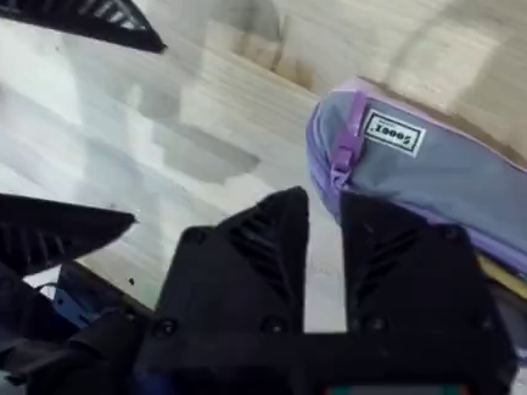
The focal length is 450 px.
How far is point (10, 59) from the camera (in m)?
0.45
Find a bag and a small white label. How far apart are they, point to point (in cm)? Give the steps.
Bag: at (390, 155), depth ~ 28.5 cm
Small white label: at (386, 131), depth ~ 29.0 cm
Difference in the image plane ~ 1.6 cm
Depth difference = 29.0 - 28.5 = 0.5 cm
Distance = sqrt(difference in the image plane**2 + depth difference**2) = sqrt(1.6**2 + 0.5**2) = 1.7 cm
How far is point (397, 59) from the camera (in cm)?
33.0
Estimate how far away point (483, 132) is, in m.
0.32
